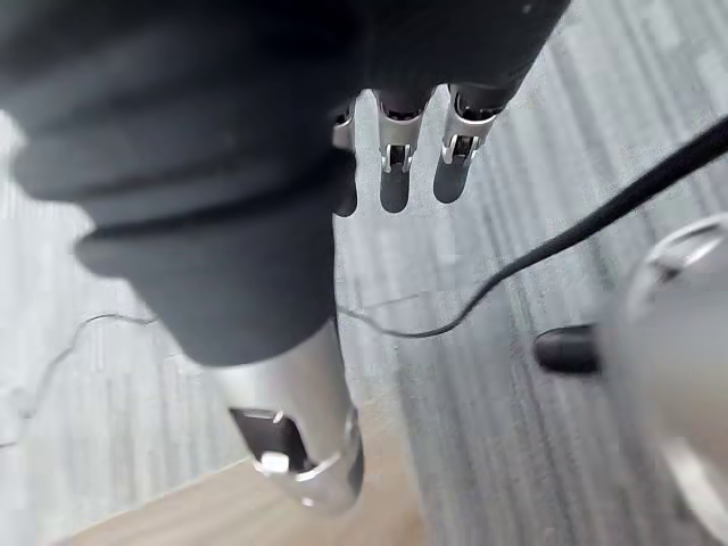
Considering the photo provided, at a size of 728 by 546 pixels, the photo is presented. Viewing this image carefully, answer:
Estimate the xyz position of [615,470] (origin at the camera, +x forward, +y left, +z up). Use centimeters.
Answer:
(48.4, -37.1, -26.2)

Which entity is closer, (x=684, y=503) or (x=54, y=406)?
(x=684, y=503)

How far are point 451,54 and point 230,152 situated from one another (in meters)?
0.047

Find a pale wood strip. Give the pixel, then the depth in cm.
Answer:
(217, 522), 28.9 cm

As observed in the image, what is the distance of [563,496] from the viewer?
0.507 m

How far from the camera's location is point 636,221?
51.2 cm

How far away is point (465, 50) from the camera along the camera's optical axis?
63 mm

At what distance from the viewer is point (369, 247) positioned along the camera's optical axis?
698 mm

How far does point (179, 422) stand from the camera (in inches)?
35.77

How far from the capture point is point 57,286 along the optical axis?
126.9cm

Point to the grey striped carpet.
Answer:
(489,445)

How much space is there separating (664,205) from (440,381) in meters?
0.430

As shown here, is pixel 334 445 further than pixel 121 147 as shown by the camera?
Yes

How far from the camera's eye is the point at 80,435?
1114mm

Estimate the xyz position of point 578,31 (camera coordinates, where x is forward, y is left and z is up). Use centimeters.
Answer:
(57.9, -38.1, 43.2)

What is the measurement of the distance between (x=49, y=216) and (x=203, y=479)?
155.2 cm

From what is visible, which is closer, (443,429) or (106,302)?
(443,429)

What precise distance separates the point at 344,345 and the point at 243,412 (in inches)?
25.34

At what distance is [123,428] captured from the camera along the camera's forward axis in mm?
1014
